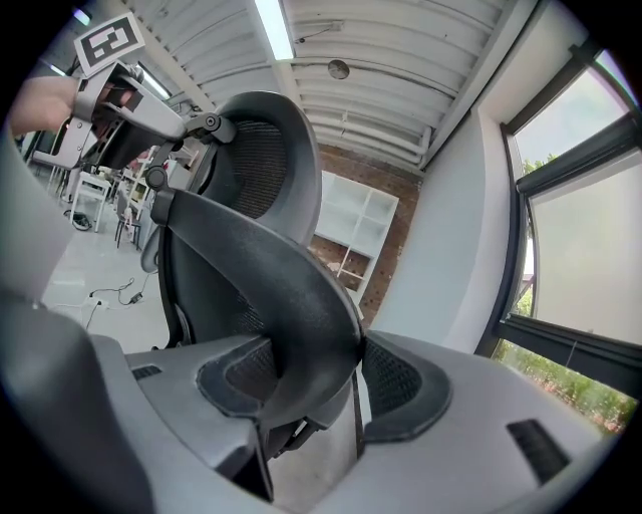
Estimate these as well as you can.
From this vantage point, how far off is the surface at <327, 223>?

Around 67.3 inches.

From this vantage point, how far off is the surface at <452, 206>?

Around 35.3 inches.

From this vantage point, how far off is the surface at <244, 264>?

Around 2.9 inches.

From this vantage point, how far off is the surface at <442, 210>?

Around 40.8 inches.

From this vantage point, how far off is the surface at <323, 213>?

Around 66.3 inches.

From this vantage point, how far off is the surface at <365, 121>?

Around 64.2 inches.

